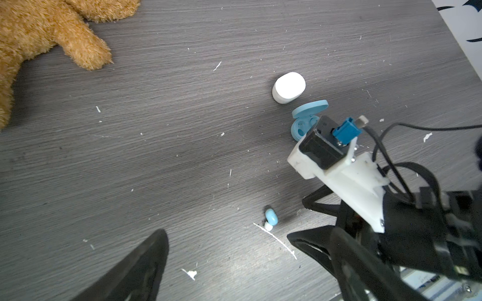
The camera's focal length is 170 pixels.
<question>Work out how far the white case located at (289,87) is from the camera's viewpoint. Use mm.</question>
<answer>283 mm</answer>
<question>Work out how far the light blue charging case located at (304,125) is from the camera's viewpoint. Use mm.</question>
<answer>283 mm</answer>
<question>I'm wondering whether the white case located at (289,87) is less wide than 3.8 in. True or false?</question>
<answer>true</answer>
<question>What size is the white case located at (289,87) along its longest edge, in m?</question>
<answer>0.063 m</answer>
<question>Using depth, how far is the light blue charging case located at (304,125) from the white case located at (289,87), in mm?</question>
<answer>64 mm</answer>
